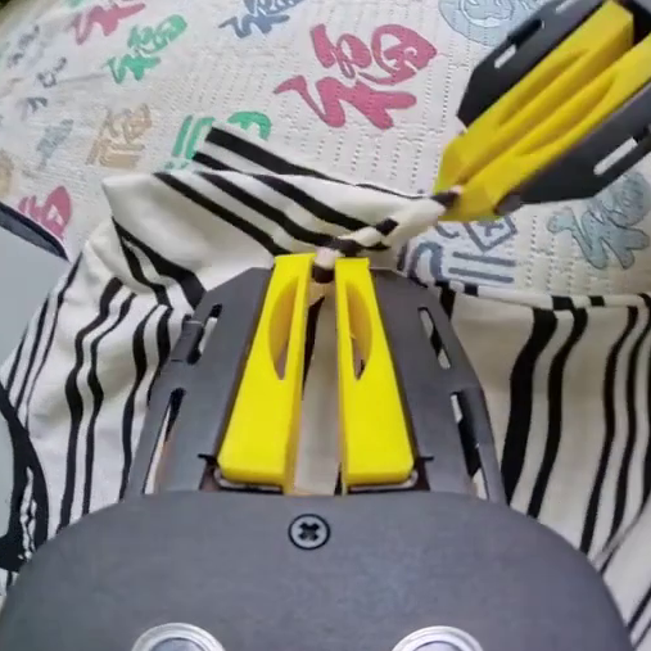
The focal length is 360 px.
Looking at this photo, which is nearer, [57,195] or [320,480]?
[320,480]

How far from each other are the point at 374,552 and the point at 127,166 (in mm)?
333

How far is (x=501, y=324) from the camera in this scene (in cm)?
18.3

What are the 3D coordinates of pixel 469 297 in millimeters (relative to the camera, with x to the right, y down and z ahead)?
(79, -13, 188)

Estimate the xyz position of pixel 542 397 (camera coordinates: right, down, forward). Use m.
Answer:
(0.116, 0.044, 0.176)

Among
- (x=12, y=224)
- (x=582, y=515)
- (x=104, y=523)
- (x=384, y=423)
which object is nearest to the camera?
(x=104, y=523)

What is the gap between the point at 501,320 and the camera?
18.3cm

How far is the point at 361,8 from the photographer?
23.2cm

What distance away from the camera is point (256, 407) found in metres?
0.077

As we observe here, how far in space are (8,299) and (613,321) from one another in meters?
0.498

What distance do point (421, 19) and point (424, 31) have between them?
0.053 feet

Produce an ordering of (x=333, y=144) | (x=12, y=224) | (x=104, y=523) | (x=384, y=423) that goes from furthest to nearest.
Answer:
(x=12, y=224)
(x=333, y=144)
(x=384, y=423)
(x=104, y=523)

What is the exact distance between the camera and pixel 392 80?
220 millimetres

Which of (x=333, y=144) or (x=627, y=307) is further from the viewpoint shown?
(x=333, y=144)

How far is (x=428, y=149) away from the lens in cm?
21.1

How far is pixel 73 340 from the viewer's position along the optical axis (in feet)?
0.773

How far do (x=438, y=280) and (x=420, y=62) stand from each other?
170mm

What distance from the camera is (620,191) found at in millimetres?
179

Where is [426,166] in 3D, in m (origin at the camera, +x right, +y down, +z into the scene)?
(0.066, -0.100, 0.210)

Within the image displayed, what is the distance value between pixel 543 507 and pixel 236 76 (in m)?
0.381

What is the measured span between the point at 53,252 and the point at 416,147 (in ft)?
1.067

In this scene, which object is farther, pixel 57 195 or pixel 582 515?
pixel 57 195

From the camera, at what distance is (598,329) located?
0.169 metres
